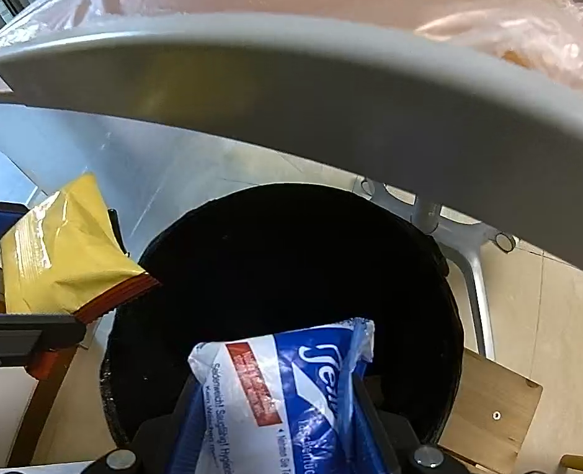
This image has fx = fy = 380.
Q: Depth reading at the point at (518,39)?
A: From the viewpoint of this photo, the point at (518,39) is 8.8 centimetres away.
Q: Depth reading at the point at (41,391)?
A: From the viewpoint of this photo, the point at (41,391) is 85.8 centimetres away.
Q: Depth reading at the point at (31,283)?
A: From the viewpoint of this photo, the point at (31,283) is 12.0 centimetres away.
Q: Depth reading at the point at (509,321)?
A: From the viewpoint of this photo, the point at (509,321) is 82.9 centimetres away.
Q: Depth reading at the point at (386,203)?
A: From the viewpoint of this photo, the point at (386,203) is 83.3 centimetres away.
